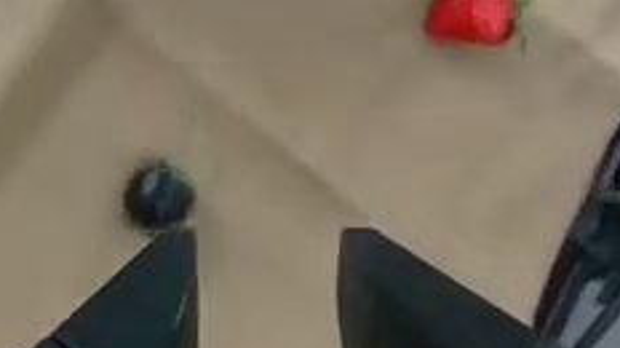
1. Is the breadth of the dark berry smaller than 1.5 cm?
No.
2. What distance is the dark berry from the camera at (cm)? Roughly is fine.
About 30 cm.
